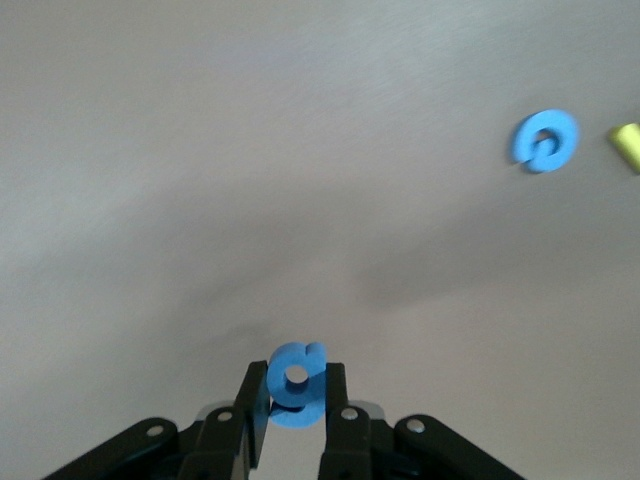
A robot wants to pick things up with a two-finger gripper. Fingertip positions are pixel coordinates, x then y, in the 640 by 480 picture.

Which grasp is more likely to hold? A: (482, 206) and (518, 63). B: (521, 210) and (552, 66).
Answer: B

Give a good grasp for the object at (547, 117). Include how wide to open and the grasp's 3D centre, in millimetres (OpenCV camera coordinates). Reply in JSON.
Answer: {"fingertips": [[534, 191], [549, 89]], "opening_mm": 54, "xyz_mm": [119, -54, 209]}

